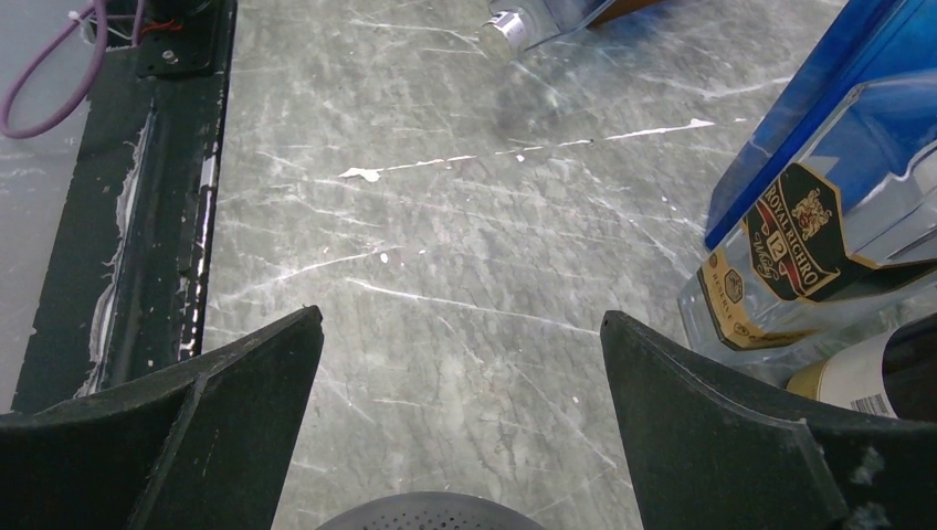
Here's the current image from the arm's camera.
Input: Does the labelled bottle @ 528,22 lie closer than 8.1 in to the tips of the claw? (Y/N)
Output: N
